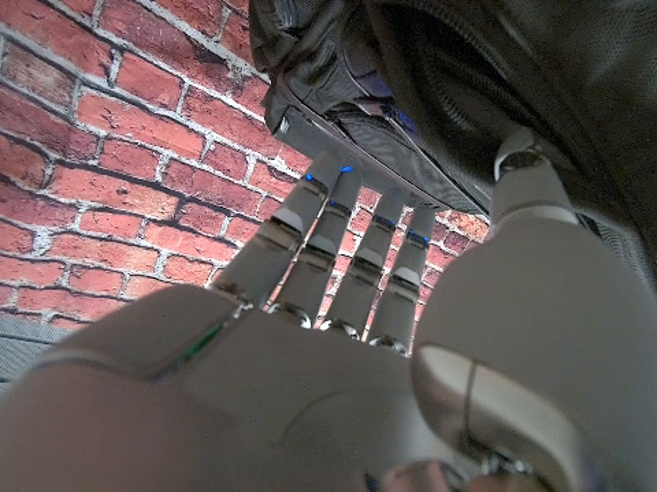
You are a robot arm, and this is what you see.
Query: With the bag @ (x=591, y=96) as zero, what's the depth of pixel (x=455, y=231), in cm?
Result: That's about 86 centimetres.
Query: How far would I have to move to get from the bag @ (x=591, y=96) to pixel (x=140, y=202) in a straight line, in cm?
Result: approx 75 centimetres
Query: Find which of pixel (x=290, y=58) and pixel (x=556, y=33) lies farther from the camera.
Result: Pixel (x=290, y=58) is further away.
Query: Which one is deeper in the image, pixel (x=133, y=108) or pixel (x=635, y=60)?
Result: The more distant is pixel (x=133, y=108).
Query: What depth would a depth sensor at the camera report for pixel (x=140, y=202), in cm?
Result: Looks like 69 centimetres.
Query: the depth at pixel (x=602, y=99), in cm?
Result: About 11 centimetres from the camera.
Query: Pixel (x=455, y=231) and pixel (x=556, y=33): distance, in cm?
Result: I get 94 centimetres.
